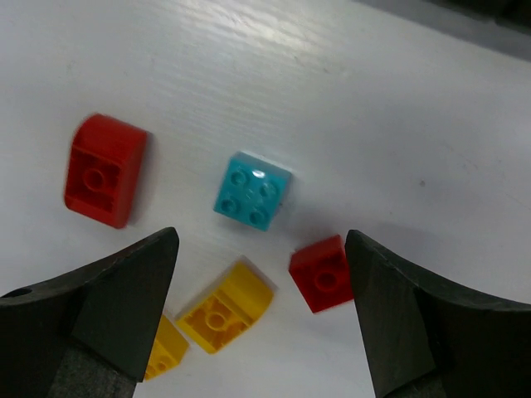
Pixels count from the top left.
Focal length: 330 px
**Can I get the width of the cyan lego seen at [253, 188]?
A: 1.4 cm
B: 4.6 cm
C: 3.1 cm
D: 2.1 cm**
C

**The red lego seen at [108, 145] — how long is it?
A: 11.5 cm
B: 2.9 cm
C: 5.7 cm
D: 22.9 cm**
C

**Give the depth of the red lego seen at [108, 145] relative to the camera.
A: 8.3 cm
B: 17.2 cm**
B

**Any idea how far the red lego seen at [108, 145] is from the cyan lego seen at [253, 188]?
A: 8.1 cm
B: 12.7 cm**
A

